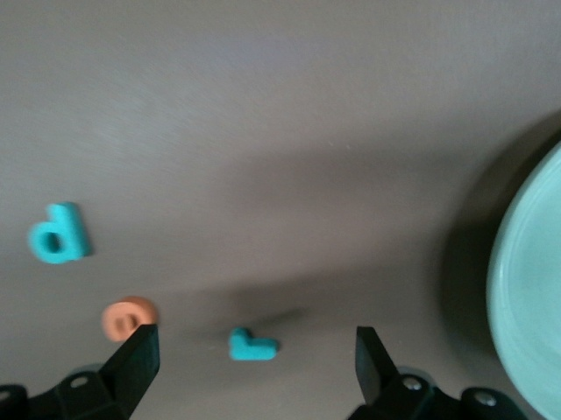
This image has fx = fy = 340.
- Let me know the depth of point (473, 377).
(a) 4in
(b) 14in
(c) 8in
(d) 2in
- (c)
- Let me check the distance from point (168, 301) to point (301, 381).
(a) 8in
(b) 4in
- (b)
- How far from point (542, 335) is point (124, 234)?
(a) 5in
(b) 37in
(c) 9in
(d) 19in
- (c)
- Measure the straight-line distance from point (352, 277) to point (473, 377).
- 4in
- How far does the camera sit from point (542, 335)?
(a) 15in
(b) 7in
(c) 32in
- (b)
- Compute the depth of point (301, 381) in camera coordinates.
(a) 8in
(b) 4in
- (a)
- Range to point (339, 194)?
(a) 11in
(b) 17in
(c) 7in
(d) 27in
- (c)
